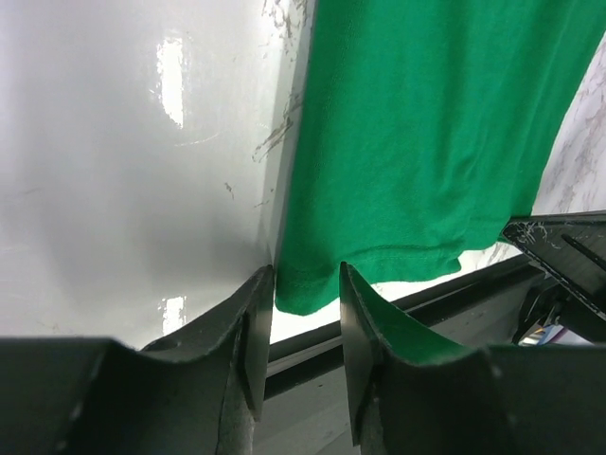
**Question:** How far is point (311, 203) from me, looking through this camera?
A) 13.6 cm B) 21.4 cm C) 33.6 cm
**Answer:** A

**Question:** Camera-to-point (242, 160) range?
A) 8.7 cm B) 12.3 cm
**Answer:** B

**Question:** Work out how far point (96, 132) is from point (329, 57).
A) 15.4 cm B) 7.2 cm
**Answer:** B

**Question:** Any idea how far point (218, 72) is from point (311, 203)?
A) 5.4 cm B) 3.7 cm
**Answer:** A

